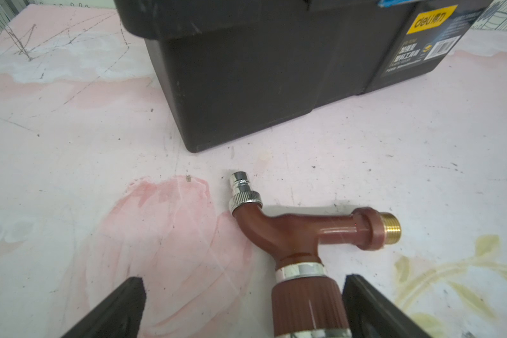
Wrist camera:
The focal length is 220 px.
* **the brown hose fitting at x=310, y=321 separation from fingertips:** 3.5 cm.
